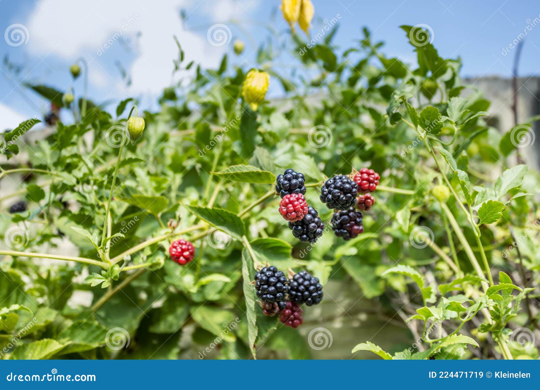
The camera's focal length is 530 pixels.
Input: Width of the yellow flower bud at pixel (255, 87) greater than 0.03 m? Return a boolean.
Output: False
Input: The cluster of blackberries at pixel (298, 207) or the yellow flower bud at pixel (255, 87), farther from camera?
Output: The yellow flower bud is farther.
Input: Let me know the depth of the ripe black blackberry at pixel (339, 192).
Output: Its depth is about 29.4 cm.
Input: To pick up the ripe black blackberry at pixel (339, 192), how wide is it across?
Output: 2.0 cm or so.
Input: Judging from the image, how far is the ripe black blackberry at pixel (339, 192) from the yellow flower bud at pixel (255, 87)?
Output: Around 11.3 cm.
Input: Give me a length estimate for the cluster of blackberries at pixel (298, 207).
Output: My estimate is 4.3 cm.
